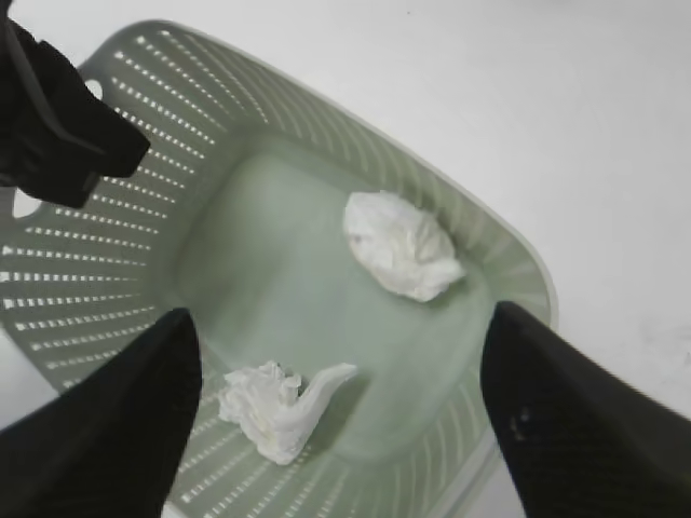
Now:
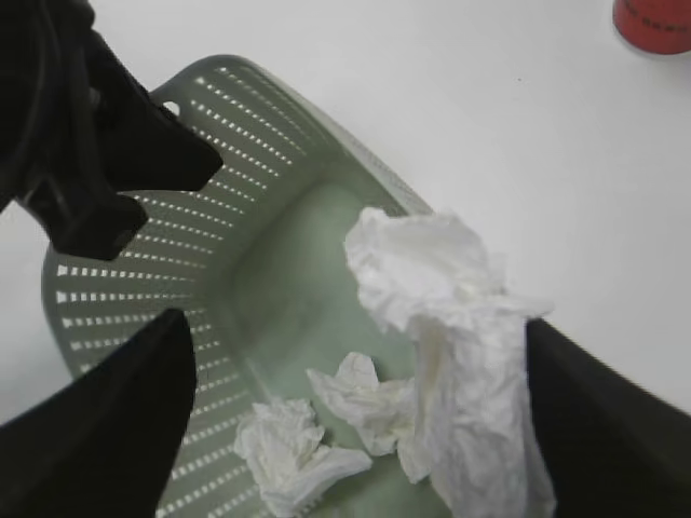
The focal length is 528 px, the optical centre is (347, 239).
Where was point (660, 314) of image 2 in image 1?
[585, 170]
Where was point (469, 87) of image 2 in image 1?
[377, 20]
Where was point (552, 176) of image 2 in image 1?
[468, 79]
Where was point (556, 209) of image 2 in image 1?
[479, 106]
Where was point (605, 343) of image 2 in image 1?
[547, 206]
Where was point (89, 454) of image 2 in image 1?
on the gripper
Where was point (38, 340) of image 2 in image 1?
out of view
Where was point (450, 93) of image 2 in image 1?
[362, 28]
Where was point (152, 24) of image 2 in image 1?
[48, 25]
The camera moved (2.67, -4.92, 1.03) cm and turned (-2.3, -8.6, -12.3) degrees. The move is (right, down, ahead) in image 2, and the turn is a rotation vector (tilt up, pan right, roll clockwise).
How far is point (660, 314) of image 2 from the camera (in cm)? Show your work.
Same point in image 1: (585, 170)
Lens distortion: small
Corrected for the turn = (585, 170) rotated by (2.3, 8.6, 12.3) degrees = (702, 208)
Disparity in y = 208 - 314 = -106 px
Pixels from centre = 208 - 239 = -31 px
Depth = (focal length * move down - pixels from centre * move ahead) / disparity = (528 * (-4.92) - (-31) * 1.03) / (-106) = (-2597.76 - (-31.93)) / (-106) = -2565.83 / (-106) = 24.2 cm
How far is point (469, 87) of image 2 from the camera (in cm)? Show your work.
Same point in image 1: (377, 20)
Lens distortion: small
Corrected for the turn = (377, 20) rotated by (2.3, 8.6, 12.3) degrees = (509, 9)
Disparity in y = 9 - 87 = -78 px
Pixels from centre = 9 - 239 = -230 px
Depth = (focal length * move down - pixels from centre * move ahead) / disparity = (528 * (-4.92) - (-230) * 1.03) / (-78) = (-2597.76 - (-236.9)) / (-78) = -2360.86 / (-78) = 30.3 cm
